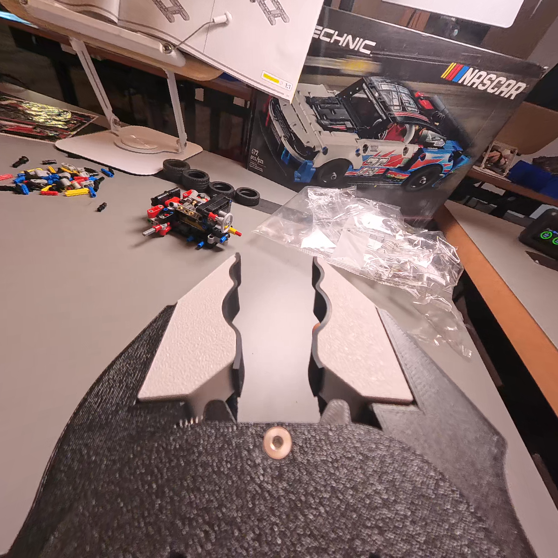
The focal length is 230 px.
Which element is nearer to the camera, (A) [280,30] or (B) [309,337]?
(B) [309,337]

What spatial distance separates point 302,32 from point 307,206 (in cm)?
23.7

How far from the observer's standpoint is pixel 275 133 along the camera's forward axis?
17.68 inches

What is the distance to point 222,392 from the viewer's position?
7.0 centimetres

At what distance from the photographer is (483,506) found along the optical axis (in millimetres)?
44

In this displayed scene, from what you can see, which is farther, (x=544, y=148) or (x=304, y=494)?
(x=544, y=148)

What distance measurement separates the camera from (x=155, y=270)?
0.815ft

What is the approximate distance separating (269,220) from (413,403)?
30.6cm

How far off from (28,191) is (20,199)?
0.021 metres

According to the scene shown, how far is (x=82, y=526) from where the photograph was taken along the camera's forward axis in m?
0.039

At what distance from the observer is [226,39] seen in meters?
0.318

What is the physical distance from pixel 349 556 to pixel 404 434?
27 mm

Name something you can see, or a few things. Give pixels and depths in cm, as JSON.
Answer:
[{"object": "white stand", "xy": [130, 145], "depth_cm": 43.3}, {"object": "lego set box", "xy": [392, 114], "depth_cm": 35.8}, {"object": "partly built lego assembly", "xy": [193, 219], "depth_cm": 29.0}, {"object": "instruction booklet", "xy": [241, 36], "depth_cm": 32.0}]

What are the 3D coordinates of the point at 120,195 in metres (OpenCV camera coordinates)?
(-0.225, -0.119, 0.331)

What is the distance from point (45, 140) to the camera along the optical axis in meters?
0.388

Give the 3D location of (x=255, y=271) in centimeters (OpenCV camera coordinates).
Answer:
(-2.9, -0.9, 28.6)

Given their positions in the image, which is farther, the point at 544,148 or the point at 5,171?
the point at 544,148

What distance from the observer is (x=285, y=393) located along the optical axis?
189mm
